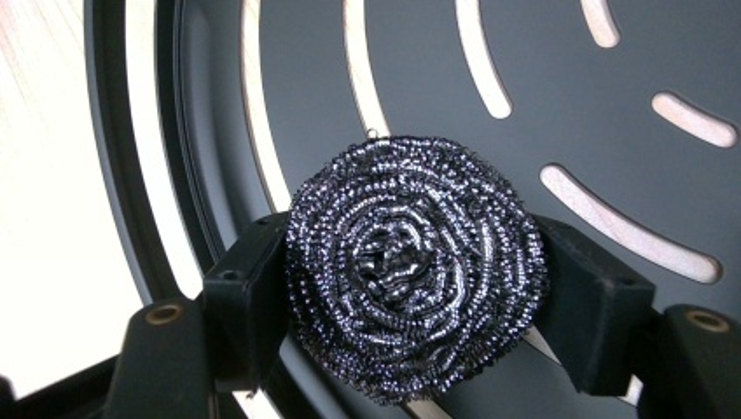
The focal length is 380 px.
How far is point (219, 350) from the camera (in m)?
0.064
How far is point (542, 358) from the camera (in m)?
0.114
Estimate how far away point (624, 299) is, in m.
0.062
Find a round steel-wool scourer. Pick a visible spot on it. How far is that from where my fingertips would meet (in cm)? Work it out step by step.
Where the fingertips would meet: at (400, 231), depth ≈ 11.2 cm
Round steel-wool scourer: at (415, 261), depth ≈ 6.8 cm
Forward = object depth − fingertip depth = 6.8 − 11.2 = -4.4 cm
Right of the fingertips ≈ -0.1 cm
Down from the fingertips ≈ 0.3 cm
Straight-line distance = √(forward² + right² + down²) = √((-4.4)² + (-0.1)² + 0.3²) = 4.4 cm
